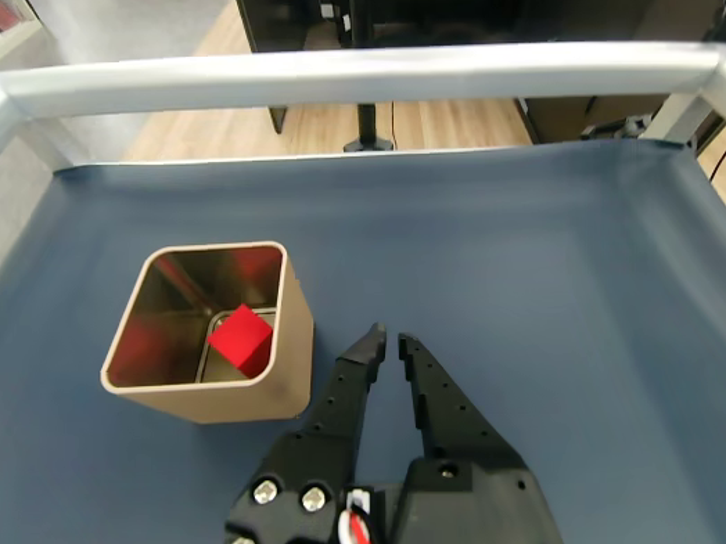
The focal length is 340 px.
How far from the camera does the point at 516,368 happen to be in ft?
0.73

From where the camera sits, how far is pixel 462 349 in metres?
0.23

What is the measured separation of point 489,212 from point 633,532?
0.22 meters

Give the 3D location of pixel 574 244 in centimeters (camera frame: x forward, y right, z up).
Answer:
(27.3, 17.4, 2.3)

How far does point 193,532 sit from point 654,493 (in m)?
0.25

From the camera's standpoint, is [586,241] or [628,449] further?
[586,241]

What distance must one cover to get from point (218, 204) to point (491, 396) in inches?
10.54

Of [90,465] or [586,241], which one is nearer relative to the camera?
[90,465]

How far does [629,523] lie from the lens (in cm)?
17.6

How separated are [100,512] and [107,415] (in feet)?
0.17

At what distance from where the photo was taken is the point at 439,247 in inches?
10.81

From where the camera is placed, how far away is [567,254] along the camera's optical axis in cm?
26.8

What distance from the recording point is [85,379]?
226mm

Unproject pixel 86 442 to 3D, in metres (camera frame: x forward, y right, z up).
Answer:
(0.206, -0.160, -0.099)

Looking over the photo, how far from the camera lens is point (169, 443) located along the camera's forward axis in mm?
205

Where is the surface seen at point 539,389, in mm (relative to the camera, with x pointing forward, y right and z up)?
(214, 112, -75)

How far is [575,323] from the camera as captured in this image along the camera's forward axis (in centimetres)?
23.7

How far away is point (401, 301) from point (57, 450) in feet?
0.73

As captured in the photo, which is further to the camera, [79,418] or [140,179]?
[140,179]

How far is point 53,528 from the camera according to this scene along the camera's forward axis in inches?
7.25

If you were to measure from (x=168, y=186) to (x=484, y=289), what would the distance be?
29.5 cm
